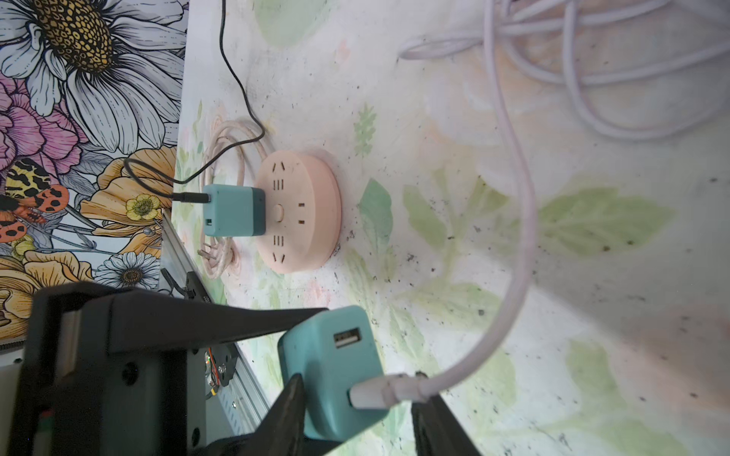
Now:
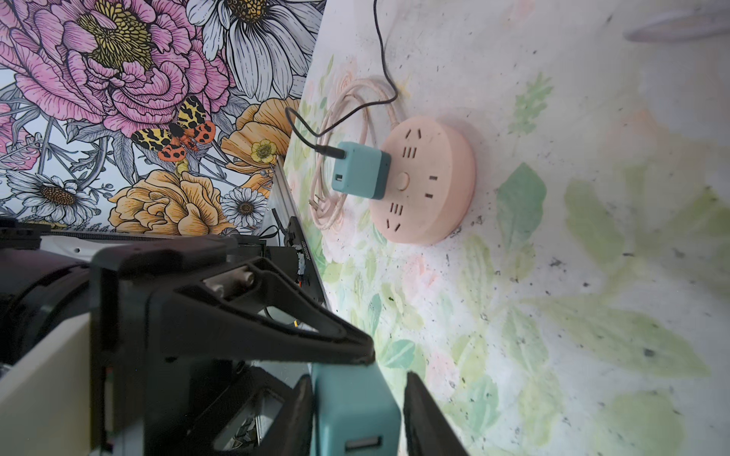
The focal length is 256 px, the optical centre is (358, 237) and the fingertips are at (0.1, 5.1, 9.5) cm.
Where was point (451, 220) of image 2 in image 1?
[329, 240]
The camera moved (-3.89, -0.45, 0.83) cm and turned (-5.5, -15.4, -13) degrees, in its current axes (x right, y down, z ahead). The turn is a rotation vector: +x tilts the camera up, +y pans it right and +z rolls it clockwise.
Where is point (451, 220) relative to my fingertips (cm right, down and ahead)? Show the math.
Match in image 1: (329, 240)
Lens distortion: small
Corrected for the turn = (329, 240) rotated by (5.5, 15.4, 13) degrees = (401, 217)
Parallax in x = 401 - 451 = -50 px
Pixels from centre = 401 - 358 = 43 px
Depth = (focal length · move right - pixels from centre · move ahead) / parallax = (256 · (-3.89) - 43 · 0.83) / (-50) = (-995.84 - 35.69) / (-50) = -1031.53 / (-50) = 20.6 cm
Right of the camera = (x - centre x) · depth / focal length = (451 - 358) · 20.6 / 256 = 7.5 cm
Down from the camera = (y - centre y) · depth / focal length = (220 - 237) · 20.6 / 256 = -1.4 cm
Offset = (right, down, depth) - fingertips = (7.5, -1.4, 20.6) - (0.1, 5.1, 9.5) = (7.4, -6.5, 11.1) cm
If I closed now, would that point be between the fingertips? no
